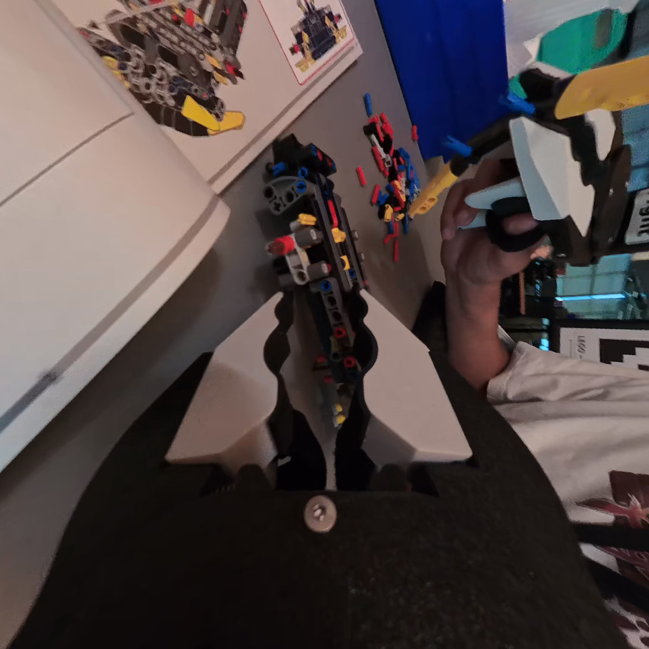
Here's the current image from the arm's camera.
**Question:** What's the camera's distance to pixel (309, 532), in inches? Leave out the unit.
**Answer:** 1.9

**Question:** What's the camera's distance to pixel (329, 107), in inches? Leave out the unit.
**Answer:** 8.2

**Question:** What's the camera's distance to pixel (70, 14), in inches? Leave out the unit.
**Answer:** 3.5

